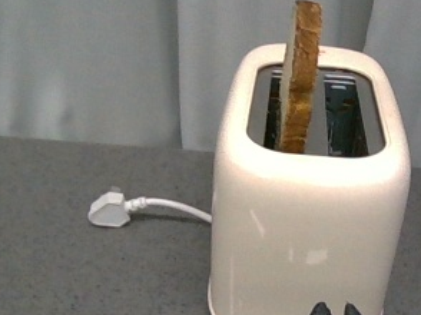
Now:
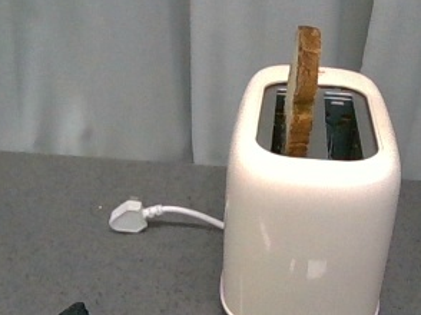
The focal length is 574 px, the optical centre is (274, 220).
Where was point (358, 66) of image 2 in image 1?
[361, 44]
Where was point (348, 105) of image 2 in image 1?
[351, 89]
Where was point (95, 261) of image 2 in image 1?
[72, 259]
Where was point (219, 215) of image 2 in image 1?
[209, 209]
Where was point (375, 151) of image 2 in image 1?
[382, 145]
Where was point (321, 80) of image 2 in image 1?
[321, 62]
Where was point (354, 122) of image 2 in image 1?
[357, 109]
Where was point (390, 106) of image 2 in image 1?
[394, 89]
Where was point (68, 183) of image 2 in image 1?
[45, 171]
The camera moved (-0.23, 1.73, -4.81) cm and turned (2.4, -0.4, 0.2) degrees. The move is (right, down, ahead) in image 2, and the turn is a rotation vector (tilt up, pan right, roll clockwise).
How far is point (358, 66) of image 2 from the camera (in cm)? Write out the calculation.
Match in image 1: (361, 44)
Lens distortion: small
Corrected for the turn = (361, 44) rotated by (-2.4, 0.4, -0.2) degrees = (363, 70)
Shift in x = 363 − 358 = 5 px, too small to triangulate
Depth ≈ 65.9 cm
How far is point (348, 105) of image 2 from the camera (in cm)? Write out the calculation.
Match in image 1: (351, 89)
Lens distortion: small
Corrected for the turn = (351, 89) rotated by (-2.4, 0.4, -0.2) degrees = (354, 114)
Shift in y = 114 − 105 = 9 px, too small to triangulate
Depth ≈ 50.3 cm
